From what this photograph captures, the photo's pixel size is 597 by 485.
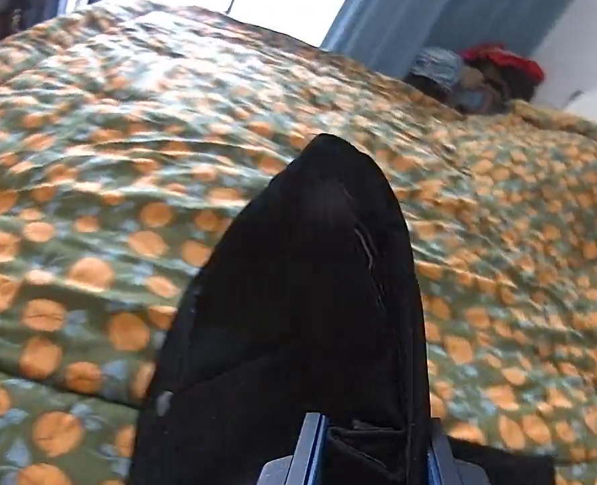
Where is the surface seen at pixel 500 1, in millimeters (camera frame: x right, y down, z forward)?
(1135, -1574, 2049)

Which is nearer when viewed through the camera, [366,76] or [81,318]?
[81,318]

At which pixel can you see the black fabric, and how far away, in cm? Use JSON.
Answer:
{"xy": [309, 293], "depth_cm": 15.5}

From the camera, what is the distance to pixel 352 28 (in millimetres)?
2095

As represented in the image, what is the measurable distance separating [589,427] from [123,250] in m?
0.66

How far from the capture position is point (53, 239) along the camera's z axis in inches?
15.39

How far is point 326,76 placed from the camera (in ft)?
4.24

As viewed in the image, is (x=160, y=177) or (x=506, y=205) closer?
(x=160, y=177)

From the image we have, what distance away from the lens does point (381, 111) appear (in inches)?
48.17

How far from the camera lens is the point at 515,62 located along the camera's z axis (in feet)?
6.56

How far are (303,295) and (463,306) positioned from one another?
500 mm

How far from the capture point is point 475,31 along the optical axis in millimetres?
2186

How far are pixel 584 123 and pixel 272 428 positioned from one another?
149.8cm

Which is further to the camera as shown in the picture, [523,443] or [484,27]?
[484,27]

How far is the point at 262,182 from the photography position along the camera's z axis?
60.3 centimetres

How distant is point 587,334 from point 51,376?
2.789 feet

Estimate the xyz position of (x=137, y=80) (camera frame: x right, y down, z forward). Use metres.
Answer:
(-0.337, -0.341, 0.764)

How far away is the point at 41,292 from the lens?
1.089 ft
